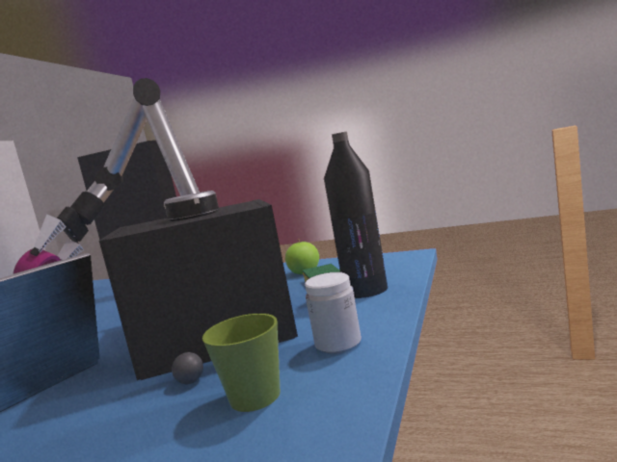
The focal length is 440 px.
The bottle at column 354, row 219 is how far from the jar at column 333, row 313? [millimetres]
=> 242 mm
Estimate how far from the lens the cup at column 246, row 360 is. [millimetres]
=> 498 mm
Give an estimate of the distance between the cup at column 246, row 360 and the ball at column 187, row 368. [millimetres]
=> 143 mm
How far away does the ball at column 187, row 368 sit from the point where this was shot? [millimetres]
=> 598 mm
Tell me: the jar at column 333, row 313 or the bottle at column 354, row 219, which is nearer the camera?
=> the jar
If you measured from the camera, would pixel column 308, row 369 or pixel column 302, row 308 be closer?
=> pixel column 308, row 369
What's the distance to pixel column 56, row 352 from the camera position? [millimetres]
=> 683 mm
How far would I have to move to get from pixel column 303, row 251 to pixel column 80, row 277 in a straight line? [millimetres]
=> 495 mm
